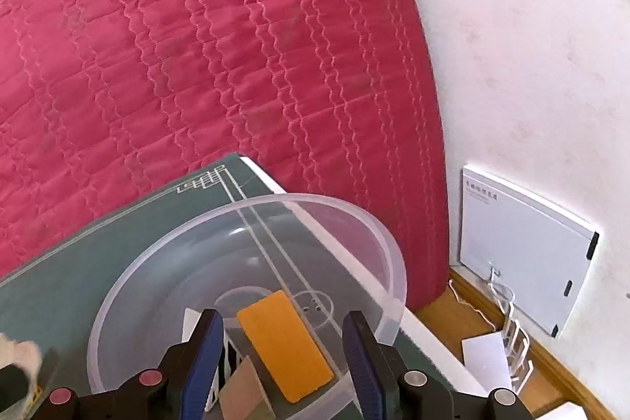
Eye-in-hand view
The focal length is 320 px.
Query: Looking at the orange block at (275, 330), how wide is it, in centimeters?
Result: 2.9 cm.
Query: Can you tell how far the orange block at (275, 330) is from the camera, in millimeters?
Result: 164 mm.
